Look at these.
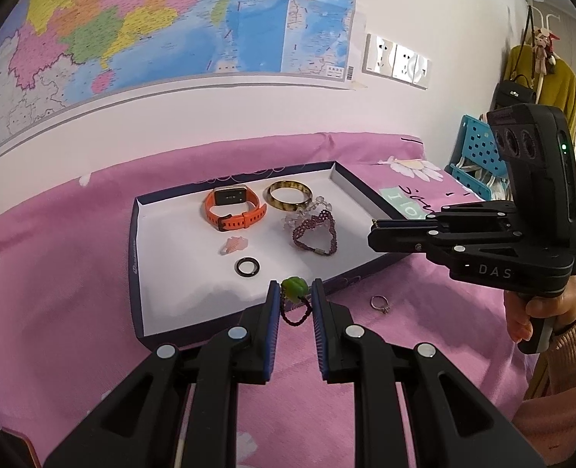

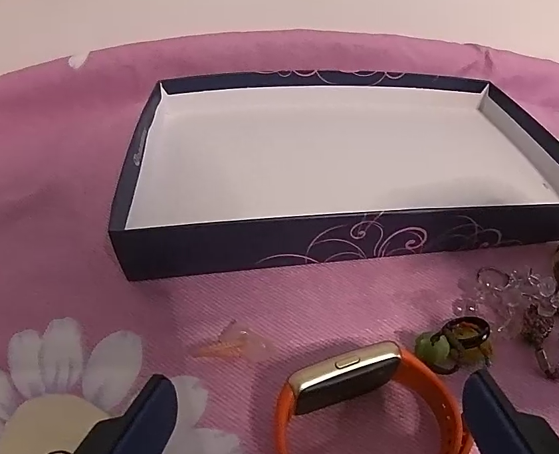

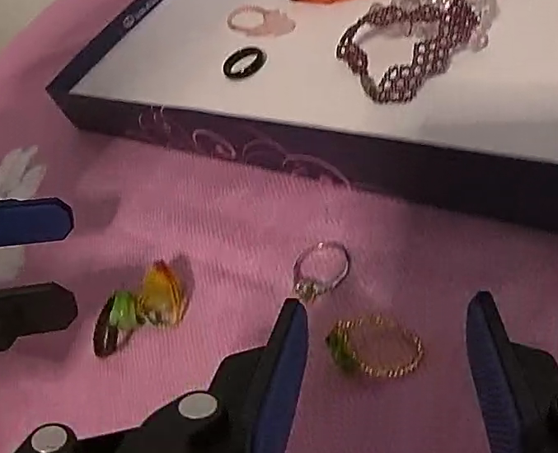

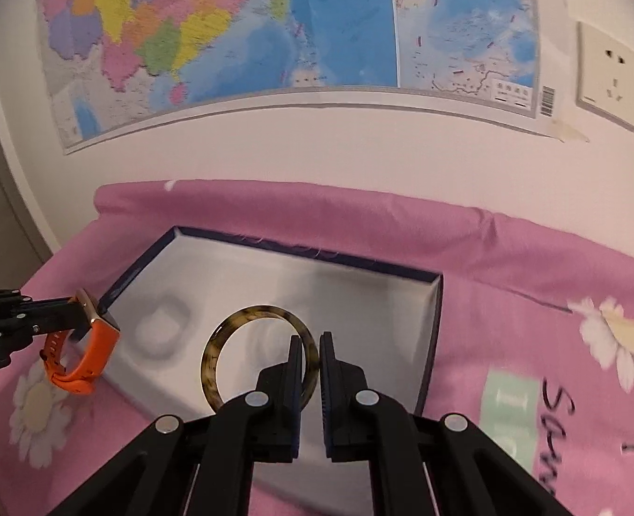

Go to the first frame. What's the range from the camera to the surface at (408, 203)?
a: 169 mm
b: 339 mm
b

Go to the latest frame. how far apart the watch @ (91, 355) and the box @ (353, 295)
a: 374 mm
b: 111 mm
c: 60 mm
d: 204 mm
d

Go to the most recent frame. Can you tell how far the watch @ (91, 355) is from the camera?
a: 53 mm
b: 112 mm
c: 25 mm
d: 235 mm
b

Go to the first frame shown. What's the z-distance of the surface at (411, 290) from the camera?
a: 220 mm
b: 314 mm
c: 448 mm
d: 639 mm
a

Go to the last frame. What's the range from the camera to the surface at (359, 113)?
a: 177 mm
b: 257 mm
b

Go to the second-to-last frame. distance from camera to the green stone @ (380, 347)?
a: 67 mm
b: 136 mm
b

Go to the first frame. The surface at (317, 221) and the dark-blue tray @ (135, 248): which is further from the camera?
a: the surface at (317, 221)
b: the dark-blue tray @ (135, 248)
a

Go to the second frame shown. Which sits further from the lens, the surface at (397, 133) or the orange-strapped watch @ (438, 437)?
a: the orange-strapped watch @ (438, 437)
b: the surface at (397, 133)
b

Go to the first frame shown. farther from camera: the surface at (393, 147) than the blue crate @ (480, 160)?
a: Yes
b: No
b

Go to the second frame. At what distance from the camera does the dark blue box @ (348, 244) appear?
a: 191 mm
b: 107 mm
a

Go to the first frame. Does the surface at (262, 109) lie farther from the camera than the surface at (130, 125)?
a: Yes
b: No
a

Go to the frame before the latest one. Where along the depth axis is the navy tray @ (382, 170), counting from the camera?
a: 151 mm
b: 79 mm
a

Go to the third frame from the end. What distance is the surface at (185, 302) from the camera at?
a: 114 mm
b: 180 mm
b

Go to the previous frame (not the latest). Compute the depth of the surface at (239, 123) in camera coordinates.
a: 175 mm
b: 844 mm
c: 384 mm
a

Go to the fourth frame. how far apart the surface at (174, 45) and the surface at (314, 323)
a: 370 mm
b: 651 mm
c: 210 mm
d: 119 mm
a

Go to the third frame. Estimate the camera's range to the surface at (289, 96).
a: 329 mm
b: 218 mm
b

